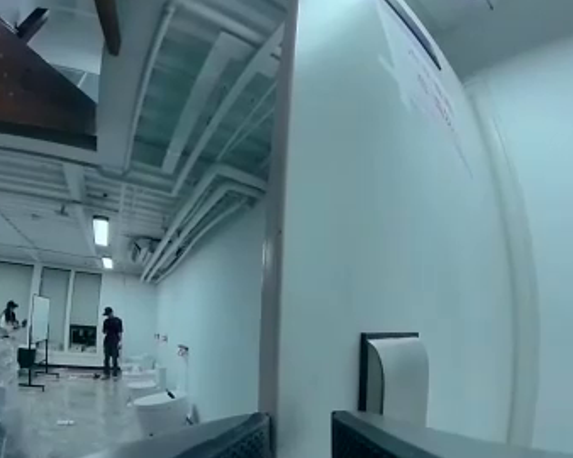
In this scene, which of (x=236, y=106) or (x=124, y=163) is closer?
(x=236, y=106)

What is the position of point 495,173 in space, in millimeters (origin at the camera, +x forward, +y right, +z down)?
(751, 716, -229)

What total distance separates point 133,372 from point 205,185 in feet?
11.23

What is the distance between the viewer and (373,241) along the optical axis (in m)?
0.15

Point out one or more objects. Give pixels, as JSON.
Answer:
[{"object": "door", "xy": [305, 282]}]

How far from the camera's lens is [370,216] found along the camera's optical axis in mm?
151

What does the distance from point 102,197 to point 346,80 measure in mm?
3410

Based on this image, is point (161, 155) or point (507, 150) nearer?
point (507, 150)

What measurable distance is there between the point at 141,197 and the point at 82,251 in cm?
221.9

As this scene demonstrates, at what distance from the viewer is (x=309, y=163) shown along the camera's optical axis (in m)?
0.14

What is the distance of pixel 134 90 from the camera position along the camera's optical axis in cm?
130.9

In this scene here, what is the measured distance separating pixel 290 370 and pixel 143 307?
15.458 feet

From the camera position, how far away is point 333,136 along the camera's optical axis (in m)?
0.16

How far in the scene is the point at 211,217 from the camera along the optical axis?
105.73 inches

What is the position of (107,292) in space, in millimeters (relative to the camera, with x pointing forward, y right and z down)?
(3798, -3057, 940)

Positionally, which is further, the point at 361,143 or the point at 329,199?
the point at 361,143

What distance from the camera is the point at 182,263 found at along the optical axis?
139.04 inches

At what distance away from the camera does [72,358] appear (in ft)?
11.14
